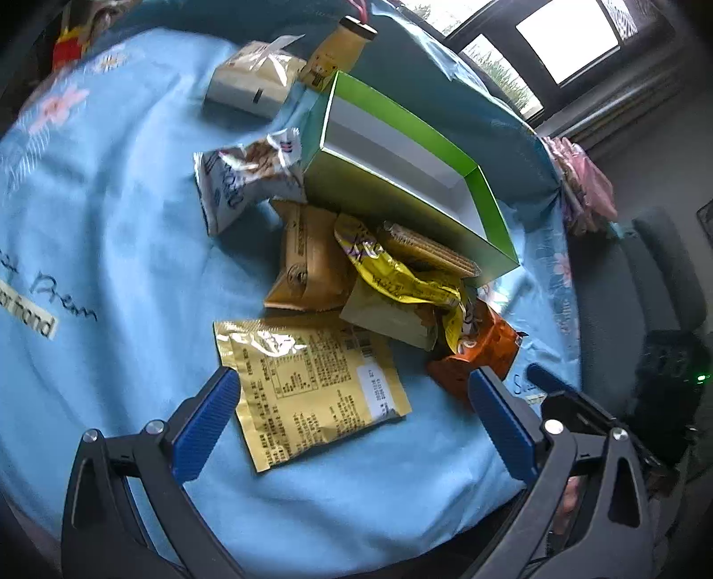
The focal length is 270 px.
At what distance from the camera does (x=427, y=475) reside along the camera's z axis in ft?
0.613

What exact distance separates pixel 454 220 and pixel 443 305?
78mm

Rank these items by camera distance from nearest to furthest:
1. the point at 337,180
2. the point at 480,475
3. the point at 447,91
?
the point at 337,180 < the point at 480,475 < the point at 447,91

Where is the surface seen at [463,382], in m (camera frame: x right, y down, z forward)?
(0.100, 0.087, 0.236)

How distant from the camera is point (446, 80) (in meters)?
0.429

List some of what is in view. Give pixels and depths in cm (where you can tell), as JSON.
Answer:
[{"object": "yellow bottle", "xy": [339, 49]}, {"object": "yellow wrapper", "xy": [391, 272], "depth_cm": 19.8}, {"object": "white bag", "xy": [241, 183], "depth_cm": 16.6}, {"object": "empty green box", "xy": [403, 203], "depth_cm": 21.3}, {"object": "dark chair", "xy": [645, 285]}, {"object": "gold flat packet", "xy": [308, 383], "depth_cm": 16.2}]

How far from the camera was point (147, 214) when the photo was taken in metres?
0.139

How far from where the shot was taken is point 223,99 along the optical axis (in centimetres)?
21.7

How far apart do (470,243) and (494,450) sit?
0.771ft

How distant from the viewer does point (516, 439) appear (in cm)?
6.5

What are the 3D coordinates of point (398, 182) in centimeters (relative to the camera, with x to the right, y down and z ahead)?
(5.7, -15.3, 35.9)

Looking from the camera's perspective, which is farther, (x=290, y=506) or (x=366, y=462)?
(x=366, y=462)

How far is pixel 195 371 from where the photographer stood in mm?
129

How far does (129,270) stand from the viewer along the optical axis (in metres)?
0.121

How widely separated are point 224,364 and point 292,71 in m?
0.329

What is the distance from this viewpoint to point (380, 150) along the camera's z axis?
14.51 inches

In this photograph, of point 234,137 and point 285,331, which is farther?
point 234,137

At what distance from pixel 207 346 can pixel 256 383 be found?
3.6cm
